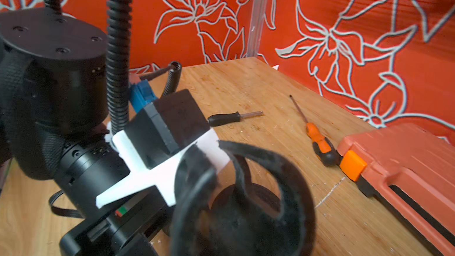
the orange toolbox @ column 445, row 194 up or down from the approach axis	down
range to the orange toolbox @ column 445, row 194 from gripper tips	34.5 cm
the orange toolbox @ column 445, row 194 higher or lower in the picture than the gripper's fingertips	higher
